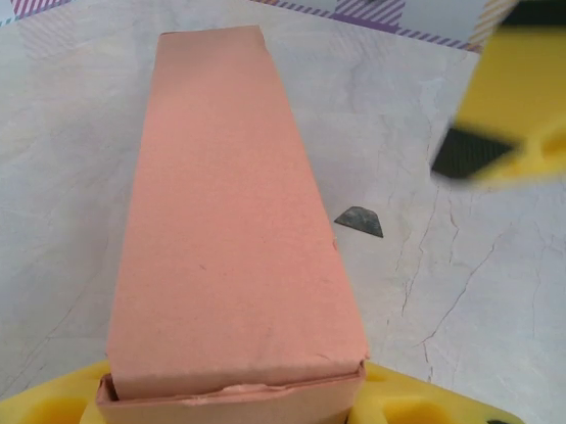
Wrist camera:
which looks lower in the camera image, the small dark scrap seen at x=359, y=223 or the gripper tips the gripper tips
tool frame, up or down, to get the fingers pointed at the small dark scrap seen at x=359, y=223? down
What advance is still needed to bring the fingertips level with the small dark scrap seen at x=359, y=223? 5.8 in
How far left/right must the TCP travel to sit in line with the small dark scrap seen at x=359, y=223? 2.9 in right
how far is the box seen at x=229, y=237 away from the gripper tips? 1.5 in
